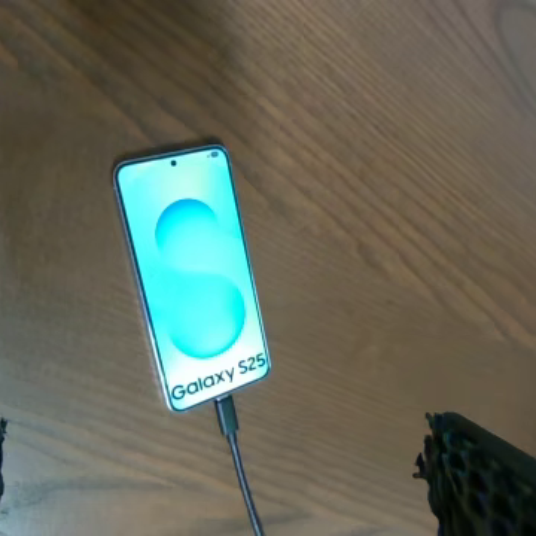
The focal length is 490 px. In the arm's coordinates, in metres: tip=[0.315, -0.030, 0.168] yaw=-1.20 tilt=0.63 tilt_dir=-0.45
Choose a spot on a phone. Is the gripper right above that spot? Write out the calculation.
Phone: pixel (173, 185)
Spot straight below the gripper: (49, 319)
Error right in the image ≈ 0.065 m
Error up in the image ≈ 0.072 m
Image right, in the arm's axes = (cos(yaw), sin(yaw)) = (cos(-1.20), sin(-1.20)) = (0.362, -0.932)
Image up, in the arm's axes = (-sin(yaw), cos(yaw)) = (0.932, 0.362)
Move = error right * image right + error up * image up = 0.065 * (0.362, -0.932) + 0.072 * (0.932, 0.362) = (0.091, -0.035) m
New position = tip + move = (0.315, -0.030) + (0.091, -0.035) = (0.406, -0.065) m
Distance to move = sqrt(0.091^2 + (-0.035)^2) = 0.097 m
Lined up (within 0.02 m)? 0.097 >= 0.02, so no
